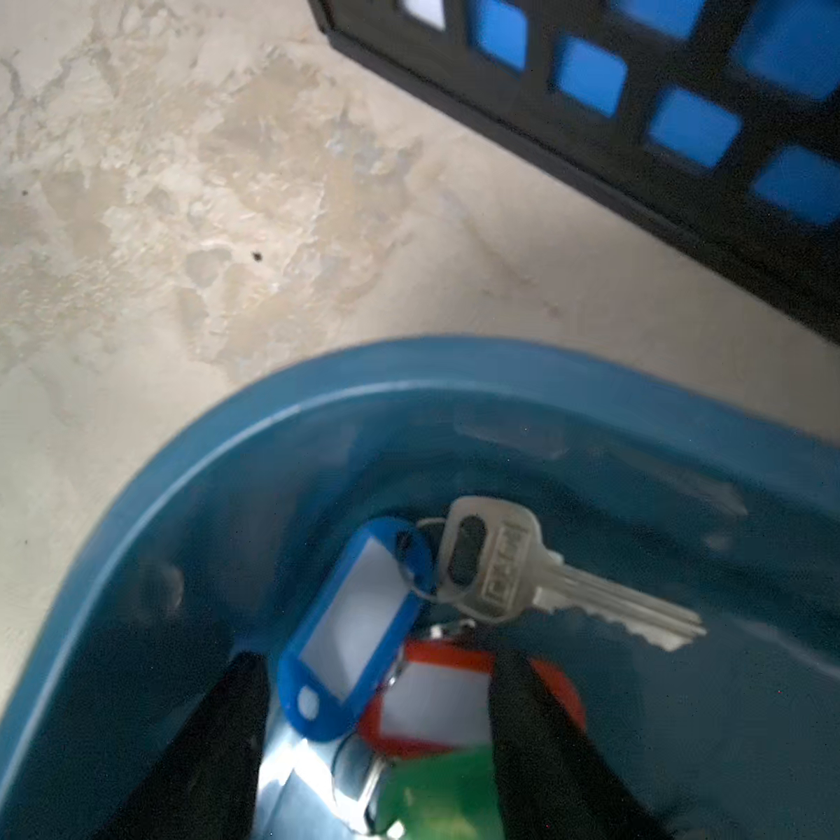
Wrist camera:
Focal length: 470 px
The Euclidean distance from the gripper fingertips to the blue-tagged key is 12 mm.
